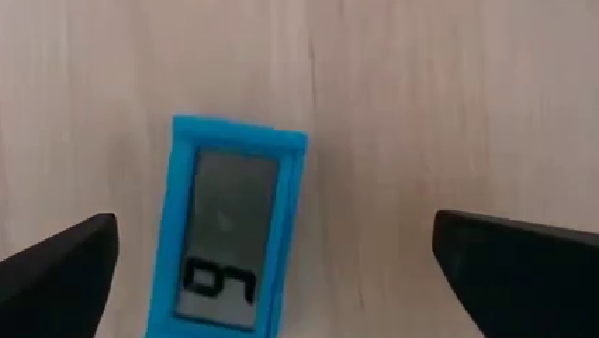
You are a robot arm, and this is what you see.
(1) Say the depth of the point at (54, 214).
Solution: 13.0cm.
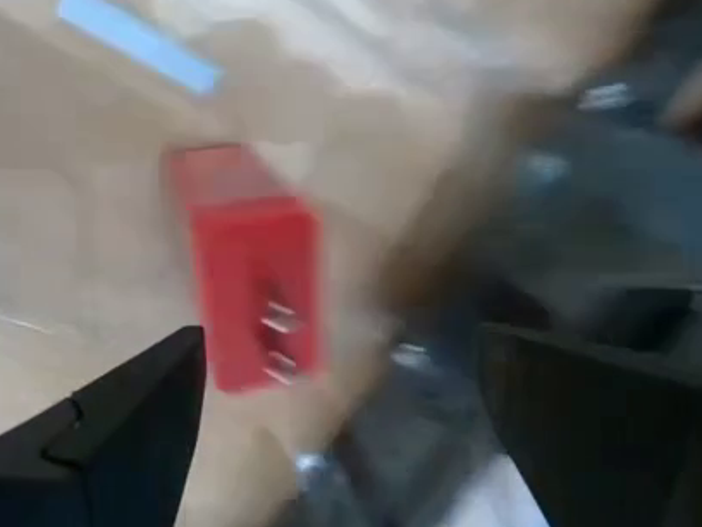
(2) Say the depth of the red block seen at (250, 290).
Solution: 12.8cm.
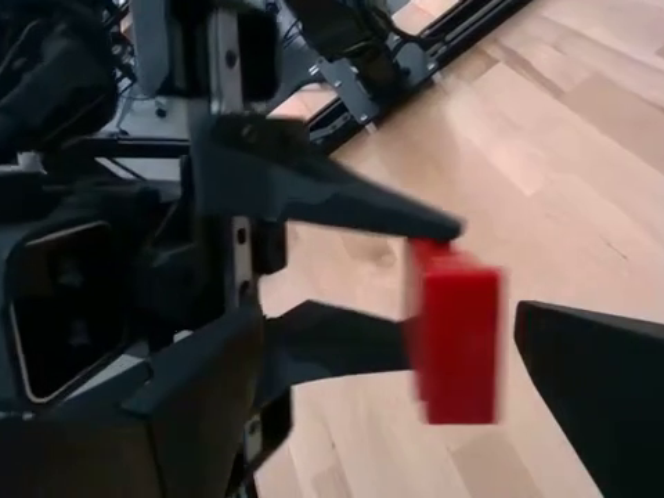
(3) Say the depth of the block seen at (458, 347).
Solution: 9.7cm.
